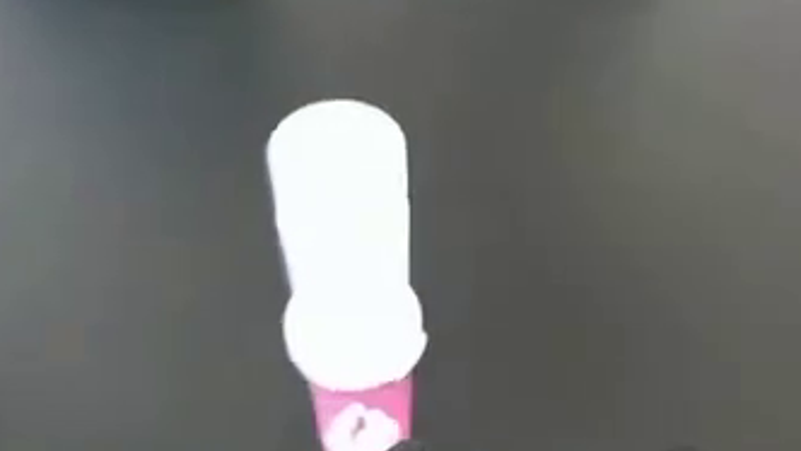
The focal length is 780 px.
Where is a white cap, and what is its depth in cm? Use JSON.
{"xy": [355, 336], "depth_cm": 15.2}
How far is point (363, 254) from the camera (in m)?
0.195
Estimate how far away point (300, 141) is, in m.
0.182
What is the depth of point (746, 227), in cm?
26.0
